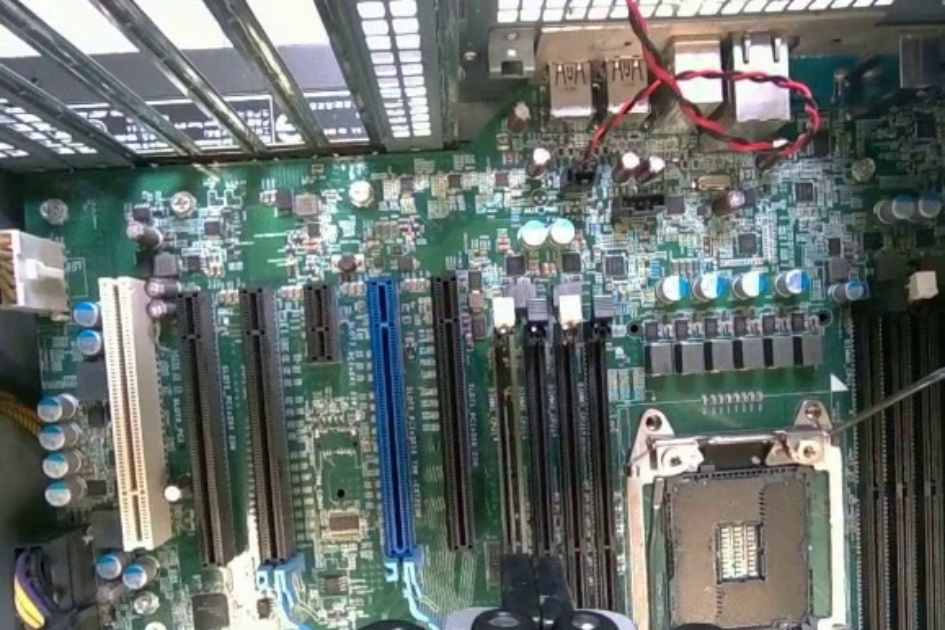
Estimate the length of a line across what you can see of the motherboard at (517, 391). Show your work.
Real size ≈ 27.1 cm
Edge pixels: (65, 419), (856, 371)
Size in the image = sqrt((856 - 65)^2 + (419 - 371)^2) = 792 px
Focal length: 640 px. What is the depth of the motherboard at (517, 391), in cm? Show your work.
Distance = focal length * real size / size in the image = 640 * 27.1 / 792 = 21.9 cm
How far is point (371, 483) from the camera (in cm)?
22.0
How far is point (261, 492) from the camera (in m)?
0.209
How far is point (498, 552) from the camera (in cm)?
22.2
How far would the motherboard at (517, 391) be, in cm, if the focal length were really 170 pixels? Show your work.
Distance = focal length * real size / size in the image = 170 * 27.1 / 792 = 5.8 cm
